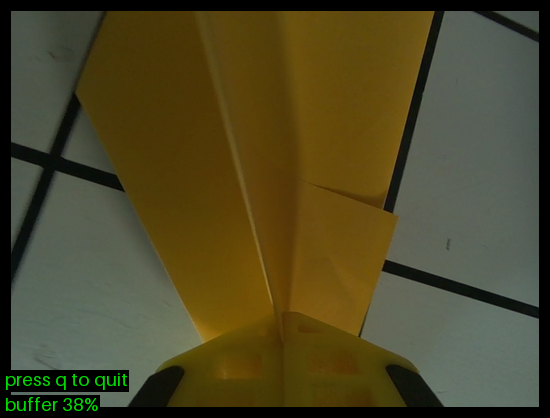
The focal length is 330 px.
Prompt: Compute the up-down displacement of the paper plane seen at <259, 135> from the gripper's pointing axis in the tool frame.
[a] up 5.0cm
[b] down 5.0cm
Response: a

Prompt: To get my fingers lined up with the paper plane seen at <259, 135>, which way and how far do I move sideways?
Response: Left 0.7cm

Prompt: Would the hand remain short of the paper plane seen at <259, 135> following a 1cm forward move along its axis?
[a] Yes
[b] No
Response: a

